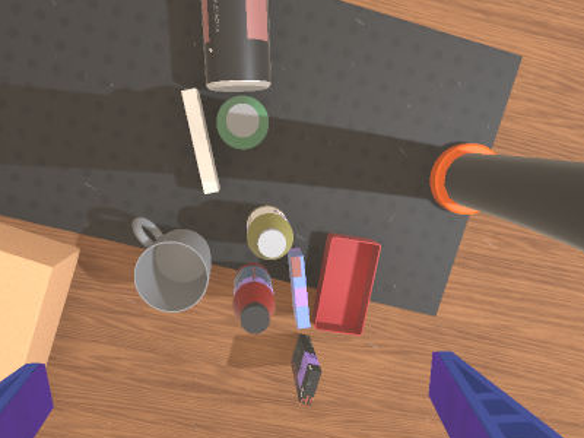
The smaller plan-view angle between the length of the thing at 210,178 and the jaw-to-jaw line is 81 deg.
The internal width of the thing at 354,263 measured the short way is 0.061 m.
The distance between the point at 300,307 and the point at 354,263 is 0.100 m.
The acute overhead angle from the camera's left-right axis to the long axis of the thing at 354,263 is 80 deg.
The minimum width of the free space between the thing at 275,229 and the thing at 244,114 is 0.075 m.
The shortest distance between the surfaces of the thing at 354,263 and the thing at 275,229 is 0.054 m.
